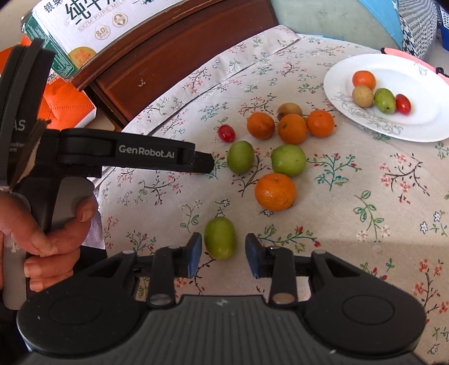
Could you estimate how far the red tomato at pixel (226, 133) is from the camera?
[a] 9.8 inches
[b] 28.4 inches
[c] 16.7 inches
a
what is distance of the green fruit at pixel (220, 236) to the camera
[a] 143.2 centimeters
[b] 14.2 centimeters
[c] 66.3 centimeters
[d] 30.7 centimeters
b
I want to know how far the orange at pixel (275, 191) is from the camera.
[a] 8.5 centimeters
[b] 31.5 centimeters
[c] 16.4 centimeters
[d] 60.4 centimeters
c
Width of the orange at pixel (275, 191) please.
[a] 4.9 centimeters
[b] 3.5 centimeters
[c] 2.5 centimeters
b
